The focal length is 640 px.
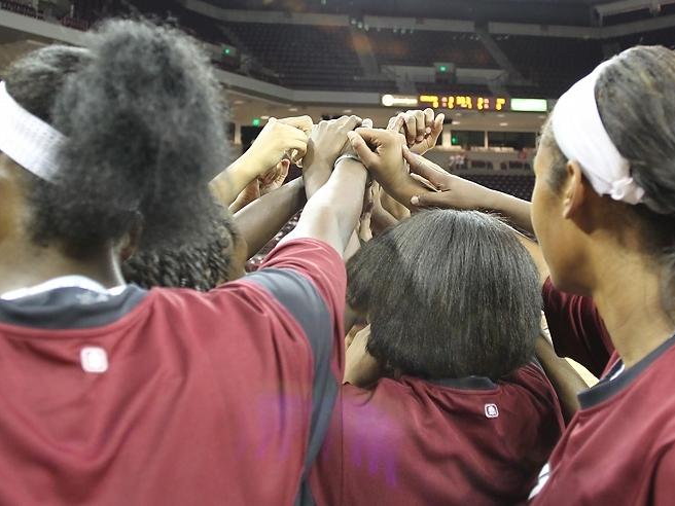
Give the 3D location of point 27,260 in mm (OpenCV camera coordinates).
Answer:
(-418, 10, 865)

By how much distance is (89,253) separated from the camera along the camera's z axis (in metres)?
0.90

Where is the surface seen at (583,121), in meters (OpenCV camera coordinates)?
(0.35, -0.19, 0.91)

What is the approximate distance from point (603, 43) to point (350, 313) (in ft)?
78.1

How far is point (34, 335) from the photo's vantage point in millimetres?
748

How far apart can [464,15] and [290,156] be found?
22.7 meters

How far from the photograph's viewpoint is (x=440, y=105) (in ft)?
61.1

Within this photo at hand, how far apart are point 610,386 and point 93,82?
2.67 feet

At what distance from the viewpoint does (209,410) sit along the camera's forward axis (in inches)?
31.6

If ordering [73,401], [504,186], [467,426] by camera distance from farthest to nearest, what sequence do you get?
[504,186] → [467,426] → [73,401]

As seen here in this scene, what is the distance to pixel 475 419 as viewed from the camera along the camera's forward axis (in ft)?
3.70

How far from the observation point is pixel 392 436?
1.07 m

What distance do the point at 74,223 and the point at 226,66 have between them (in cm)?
1714

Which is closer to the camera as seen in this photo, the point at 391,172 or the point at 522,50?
the point at 391,172

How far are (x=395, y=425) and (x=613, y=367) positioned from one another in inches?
14.8

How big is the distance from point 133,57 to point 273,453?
57 centimetres

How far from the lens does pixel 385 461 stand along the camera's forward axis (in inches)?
41.9

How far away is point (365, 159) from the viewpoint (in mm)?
1464

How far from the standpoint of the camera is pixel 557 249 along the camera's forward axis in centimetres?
101

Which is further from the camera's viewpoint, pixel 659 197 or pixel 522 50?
pixel 522 50

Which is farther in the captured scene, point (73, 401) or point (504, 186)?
point (504, 186)

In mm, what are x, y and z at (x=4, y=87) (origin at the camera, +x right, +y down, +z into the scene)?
(-464, -230, 895)

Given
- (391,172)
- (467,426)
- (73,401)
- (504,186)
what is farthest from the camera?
(504,186)
